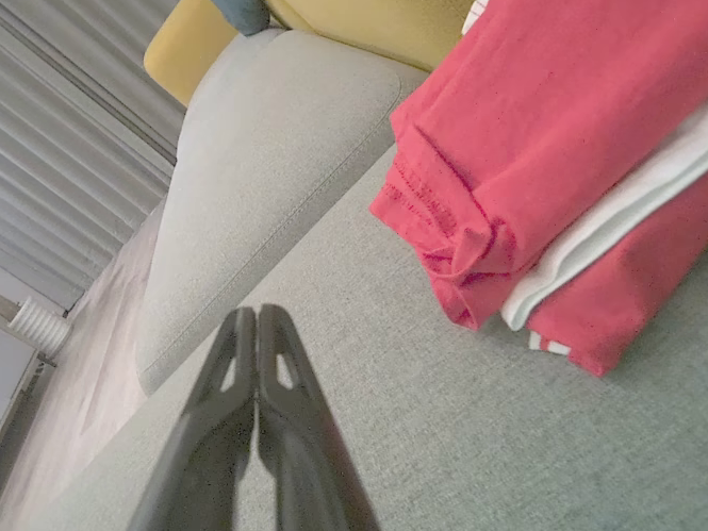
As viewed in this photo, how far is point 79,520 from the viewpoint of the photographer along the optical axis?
16.17 inches

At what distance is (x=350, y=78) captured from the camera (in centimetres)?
71.4

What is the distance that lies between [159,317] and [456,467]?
1.914ft

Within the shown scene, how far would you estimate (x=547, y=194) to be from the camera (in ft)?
0.615

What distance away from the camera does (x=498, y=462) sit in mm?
187

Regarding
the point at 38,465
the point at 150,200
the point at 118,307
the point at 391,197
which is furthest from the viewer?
the point at 150,200

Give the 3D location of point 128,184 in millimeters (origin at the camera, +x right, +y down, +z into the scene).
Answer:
(-1660, -607, 3681)

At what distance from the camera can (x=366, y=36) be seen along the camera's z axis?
0.778 meters

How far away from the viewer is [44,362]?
3.063 m

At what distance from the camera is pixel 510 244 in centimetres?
19.4

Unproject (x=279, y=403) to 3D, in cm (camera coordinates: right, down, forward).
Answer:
(-1.1, 2.1, 7.8)

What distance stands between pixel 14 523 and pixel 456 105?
7.573 feet

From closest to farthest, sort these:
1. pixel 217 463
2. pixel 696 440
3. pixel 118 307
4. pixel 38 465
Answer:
pixel 217 463
pixel 696 440
pixel 38 465
pixel 118 307

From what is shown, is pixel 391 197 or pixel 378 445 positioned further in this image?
pixel 391 197

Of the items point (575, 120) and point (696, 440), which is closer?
point (696, 440)

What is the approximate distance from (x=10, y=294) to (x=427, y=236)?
4.129 meters

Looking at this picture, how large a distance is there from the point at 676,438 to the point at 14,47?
4045 millimetres

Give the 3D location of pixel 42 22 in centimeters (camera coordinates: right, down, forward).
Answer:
(-200.5, -159.1, 312.2)

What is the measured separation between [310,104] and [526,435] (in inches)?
24.86

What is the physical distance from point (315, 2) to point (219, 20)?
6.089 feet

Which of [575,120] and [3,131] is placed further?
[3,131]

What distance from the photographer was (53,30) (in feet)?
10.364

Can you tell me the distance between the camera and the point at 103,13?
3.193 metres
